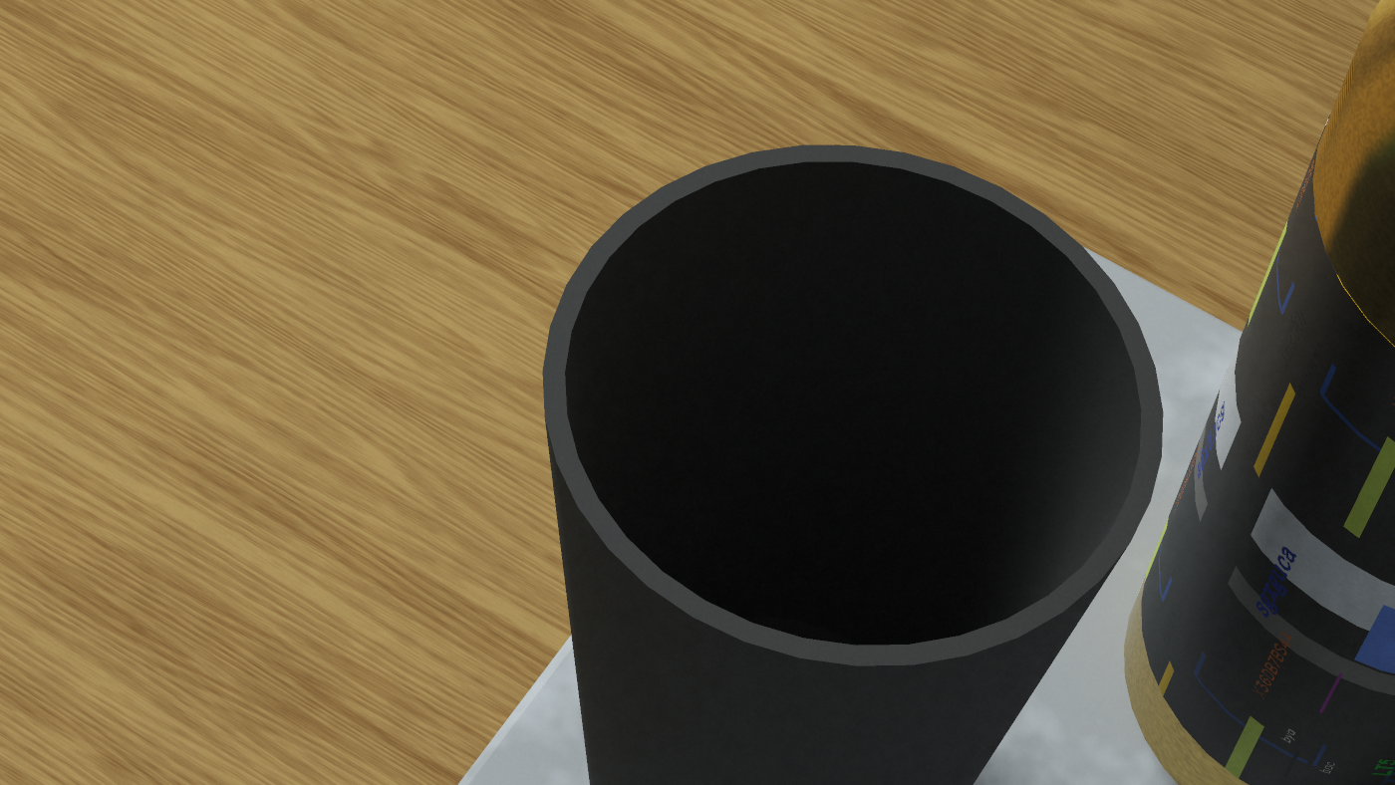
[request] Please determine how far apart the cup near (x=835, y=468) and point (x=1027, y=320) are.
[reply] 0.056m
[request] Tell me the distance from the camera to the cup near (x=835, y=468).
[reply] 0.499m
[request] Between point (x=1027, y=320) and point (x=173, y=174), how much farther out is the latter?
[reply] 1.053m
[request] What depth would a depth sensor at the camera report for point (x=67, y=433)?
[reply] 1.423m
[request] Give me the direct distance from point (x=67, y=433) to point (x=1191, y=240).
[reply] 0.541m
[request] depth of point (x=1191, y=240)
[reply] 1.538m
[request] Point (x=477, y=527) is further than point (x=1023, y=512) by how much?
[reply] 0.941m
